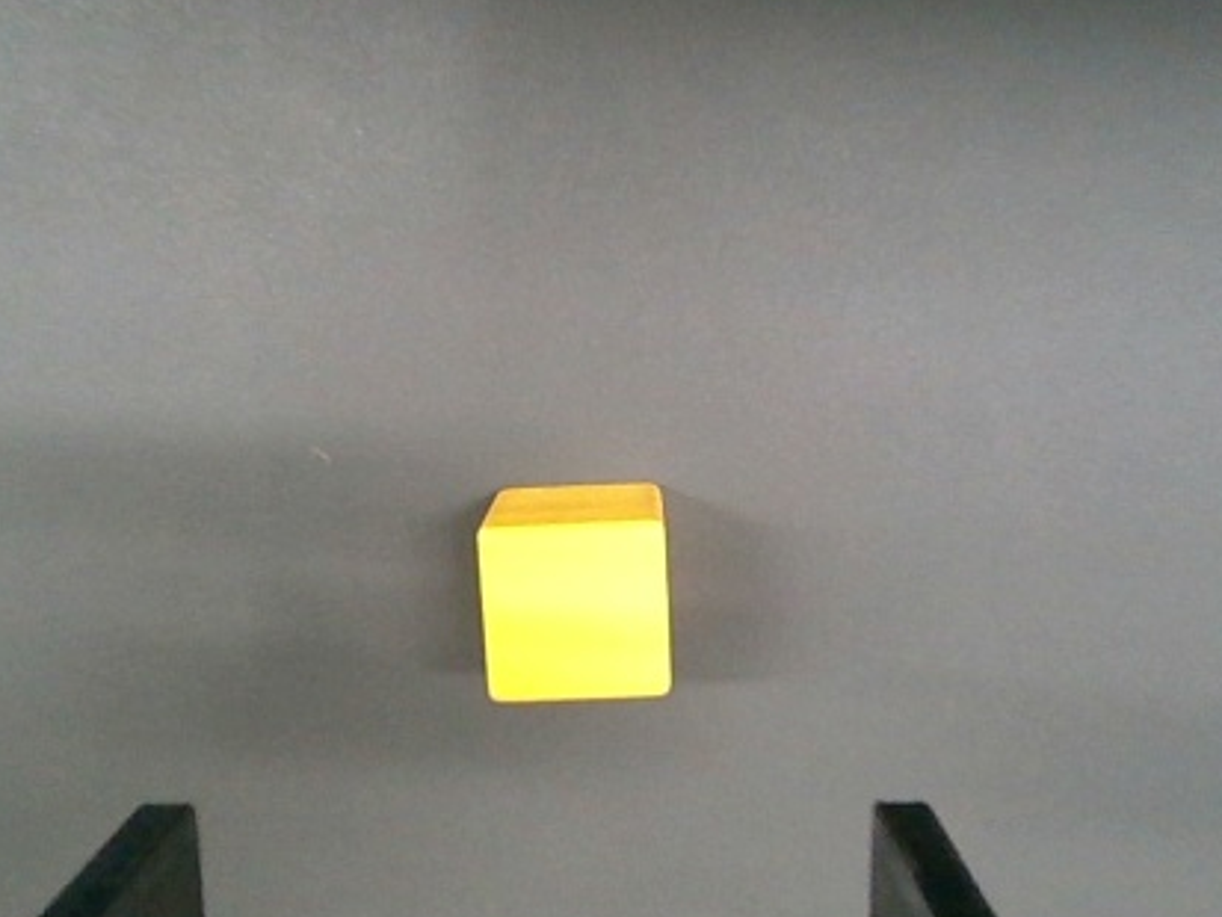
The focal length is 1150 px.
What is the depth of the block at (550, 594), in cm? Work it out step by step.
Real size ≈ 5.1 cm
Edges: (481, 598), (670, 589)
Size in pixels = sqrt((670 - 481)^2 + (598 - 589)^2) = 189 px
Depth = focal length * real size / size in pixels = 1150 * 5.1 / 189 = 31.0 cm
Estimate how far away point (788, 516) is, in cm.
35.7
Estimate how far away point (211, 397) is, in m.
0.354
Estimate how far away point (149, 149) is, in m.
0.342
